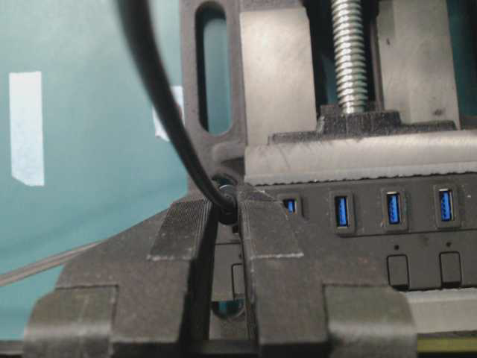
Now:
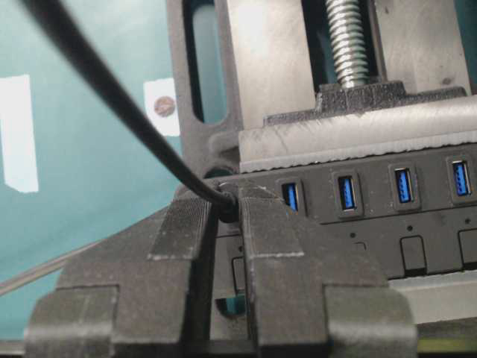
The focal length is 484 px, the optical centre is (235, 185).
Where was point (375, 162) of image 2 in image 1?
[369, 185]
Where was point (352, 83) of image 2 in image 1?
[352, 109]
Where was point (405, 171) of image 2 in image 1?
[396, 195]
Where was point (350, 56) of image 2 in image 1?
[352, 83]
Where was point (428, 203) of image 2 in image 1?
[414, 225]
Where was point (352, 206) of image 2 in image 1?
[346, 224]
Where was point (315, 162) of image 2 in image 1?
[314, 180]
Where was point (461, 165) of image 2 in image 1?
[447, 193]
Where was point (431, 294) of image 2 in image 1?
[411, 309]
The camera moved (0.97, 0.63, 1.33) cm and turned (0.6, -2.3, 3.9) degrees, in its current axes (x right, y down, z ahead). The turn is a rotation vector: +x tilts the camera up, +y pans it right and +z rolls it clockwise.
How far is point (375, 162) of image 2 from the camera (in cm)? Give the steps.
In image 1: (369, 185)
Lens distortion: small
Without the rotation = (369, 185) rotated by (-0.6, 2.3, -3.9) degrees = (390, 180)
Parallax in y = 180 - 162 = 18 px
Pixels from centre = 180 - 185 = -5 px
Depth = (focal length × move down - pixels from centre × move ahead) / parallax = (484 × 0.63 - (-5) × 1.33) / 18 = (304.92 - (-6.65)) / 18 = 311.57 / 18 = 17.3 cm
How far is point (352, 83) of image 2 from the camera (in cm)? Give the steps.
In image 1: (352, 109)
Lens distortion: small
Without the rotation = (352, 109) rotated by (-0.6, 2.3, -3.9) degrees = (367, 105)
Parallax in y = 105 - 83 = 22 px
Pixels from centre = 105 - 185 = -80 px
Depth = (focal length × move down - pixels from centre × move ahead) / parallax = (484 × 0.63 - (-80) × 1.33) / 22 = (304.92 - (-106.4)) / 22 = 411.32 / 22 = 18.7 cm
